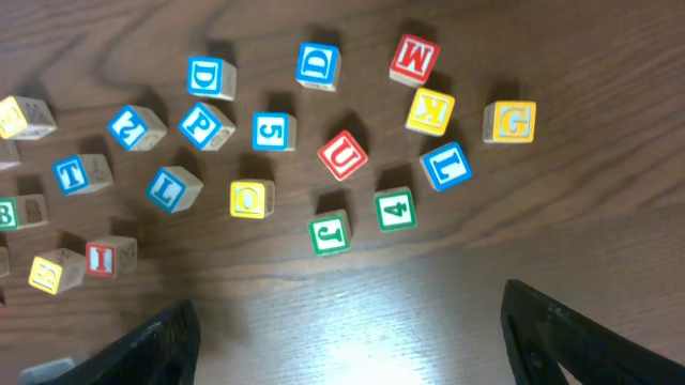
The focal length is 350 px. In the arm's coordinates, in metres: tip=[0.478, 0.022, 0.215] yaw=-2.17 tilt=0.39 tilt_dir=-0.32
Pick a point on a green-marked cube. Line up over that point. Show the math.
Green-marked cube: pixel (396, 212)
Where the gripper would land: (368, 216)
Gap right in the picture ≈ 0.024 m
Gap up in the picture ≈ 0.008 m
Picture right, in the arm's axes = (cos(yaw), sin(yaw)) = (cos(-2.17), sin(-2.17)) = (-0.564, -0.826)
Picture up, in the arm's axes = (-sin(yaw), cos(yaw)) = (0.826, -0.564)
Move = gap right × picture right + gap up × picture up = 0.024 × (-0.564, -0.826) + 0.008 × (0.826, -0.564) = (-0.007, -0.024) m
Goal = tip + move = (0.478, 0.022) + (-0.007, -0.024) = (0.471, -0.002) m
Length of the move = √((-0.007)² + (-0.024)²) = 0.025 m
Lined up before the move (within 0.02 m)? 0.025 ≥ 0.02, so no
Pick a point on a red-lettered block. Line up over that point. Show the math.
Red-lettered block: pixel (344, 156)
Where the gripper would land: (368, 216)
Gap right in the picture ≈ -0.019 m
Gap up in the picture ≈ 0.052 m
Picture right, in the arm's axes = (cos(yaw), sin(yaw)) = (cos(-2.17), sin(-2.17)) = (-0.564, -0.826)
Picture up, in the arm's axes = (-sin(yaw), cos(yaw)) = (0.826, -0.564)
Move = gap right × picture right + gap up × picture up = -0.019 × (-0.564, -0.826) + 0.052 × (0.826, -0.564) = (0.054, -0.014) m
Goal = tip + move = (0.478, 0.022) + (0.054, -0.014) = (0.532, 0.008) m
Length of the move = √(0.054² + (-0.014)²) = 0.056 m
Lined up before the move (within 0.02 m)? 0.056 ≥ 0.02, so no
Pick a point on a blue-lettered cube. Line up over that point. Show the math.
Blue-lettered cube: pixel (317, 75)
Where the gripper would land: (368, 216)
Gap right in the picture ≈ -0.040 m
Gap up in the picture ≈ 0.118 m
Picture right, in the arm's axes = (cos(yaw), sin(yaw)) = (cos(-2.17), sin(-2.17)) = (-0.564, -0.826)
Picture up, in the arm's axes = (-sin(yaw), cos(yaw)) = (0.826, -0.564)
Move = gap right × picture right + gap up × picture up = -0.040 × (-0.564, -0.826) + 0.118 × (0.826, -0.564) = (0.120, -0.034) m
Goal = tip + move = (0.478, 0.022) + (0.120, -0.034) = (0.598, -0.012) m
Length of the move = √(0.120² + (-0.034)²) = 0.125 m
Lined up before the move (within 0.02 m)? 0.125 ≥ 0.02, so no
